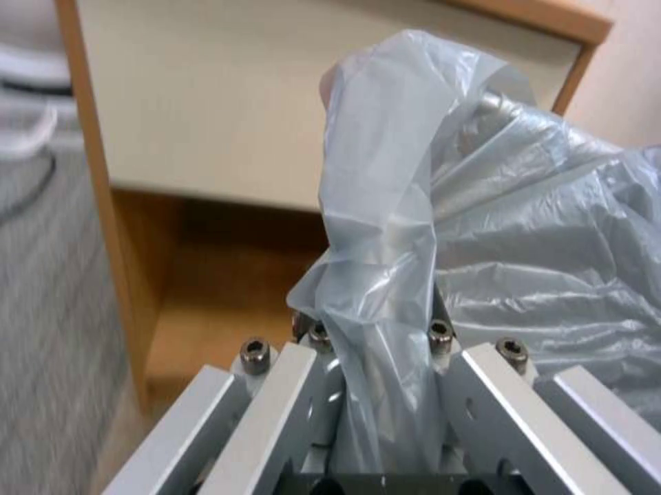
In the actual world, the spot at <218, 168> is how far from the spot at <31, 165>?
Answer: Around 0.645 metres
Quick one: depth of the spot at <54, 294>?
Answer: Around 0.515 metres
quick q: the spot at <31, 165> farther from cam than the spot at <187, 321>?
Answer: Yes
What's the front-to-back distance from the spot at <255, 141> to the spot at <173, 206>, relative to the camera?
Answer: Around 0.220 metres
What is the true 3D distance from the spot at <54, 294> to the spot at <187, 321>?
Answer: Around 0.241 metres
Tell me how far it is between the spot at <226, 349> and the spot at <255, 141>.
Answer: Around 0.257 metres
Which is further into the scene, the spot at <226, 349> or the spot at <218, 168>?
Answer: The spot at <226, 349>
